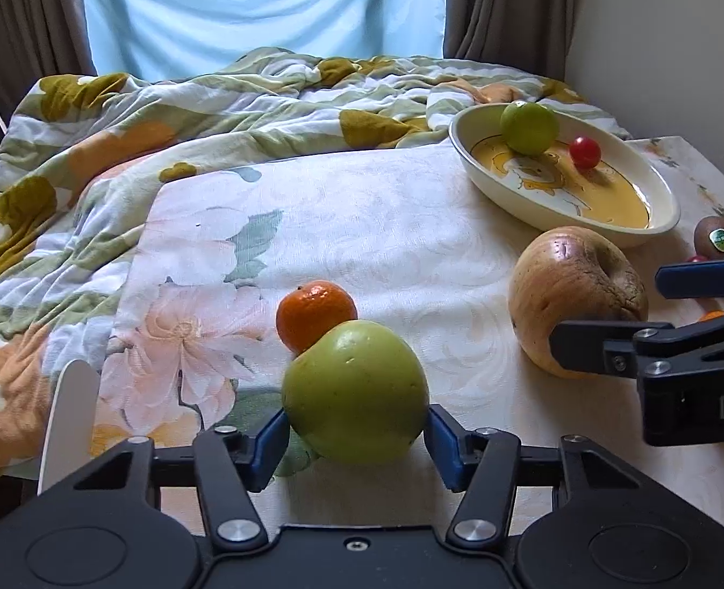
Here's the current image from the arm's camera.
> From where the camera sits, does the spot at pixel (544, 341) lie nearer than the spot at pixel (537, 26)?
Yes
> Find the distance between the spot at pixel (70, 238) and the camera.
About 572 mm
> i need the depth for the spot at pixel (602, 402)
About 167 mm
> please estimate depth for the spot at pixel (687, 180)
About 337 mm
